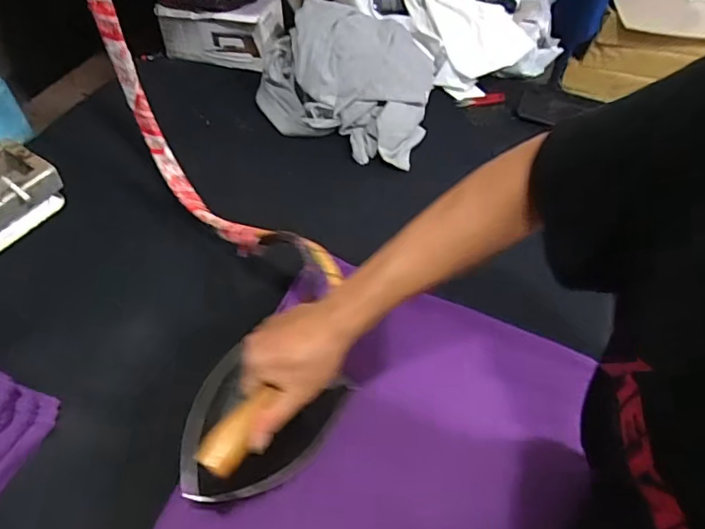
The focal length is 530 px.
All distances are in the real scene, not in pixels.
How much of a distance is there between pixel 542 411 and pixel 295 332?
35.9 cm

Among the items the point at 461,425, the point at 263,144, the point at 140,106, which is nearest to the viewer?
the point at 461,425

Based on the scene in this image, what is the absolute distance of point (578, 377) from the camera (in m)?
0.711

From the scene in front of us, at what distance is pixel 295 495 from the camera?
597mm

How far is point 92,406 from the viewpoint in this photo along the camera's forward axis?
2.055ft

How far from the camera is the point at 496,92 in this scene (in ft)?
3.565

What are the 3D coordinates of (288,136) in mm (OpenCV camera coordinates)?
(-123, -248, 1003)

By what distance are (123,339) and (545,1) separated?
1261 mm

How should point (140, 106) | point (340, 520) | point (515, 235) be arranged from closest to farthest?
1. point (515, 235)
2. point (340, 520)
3. point (140, 106)

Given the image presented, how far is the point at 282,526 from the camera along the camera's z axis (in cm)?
58.0

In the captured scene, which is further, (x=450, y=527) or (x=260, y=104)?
(x=260, y=104)

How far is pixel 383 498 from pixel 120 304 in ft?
1.631

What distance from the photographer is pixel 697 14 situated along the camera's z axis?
64.34 inches

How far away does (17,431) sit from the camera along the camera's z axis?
58.7cm

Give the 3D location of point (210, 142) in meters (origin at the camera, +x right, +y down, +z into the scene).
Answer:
(-0.278, -0.238, 1.009)

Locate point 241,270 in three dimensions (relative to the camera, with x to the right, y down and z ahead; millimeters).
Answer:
(-172, 8, 810)

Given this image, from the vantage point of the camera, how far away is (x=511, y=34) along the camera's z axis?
1.081m

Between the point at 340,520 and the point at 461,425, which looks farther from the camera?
the point at 461,425

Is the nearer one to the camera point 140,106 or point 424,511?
point 424,511

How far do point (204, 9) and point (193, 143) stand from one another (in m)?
0.268

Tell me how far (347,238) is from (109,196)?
0.505 m

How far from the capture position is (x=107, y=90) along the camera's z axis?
1.066 m

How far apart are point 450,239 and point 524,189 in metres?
0.082
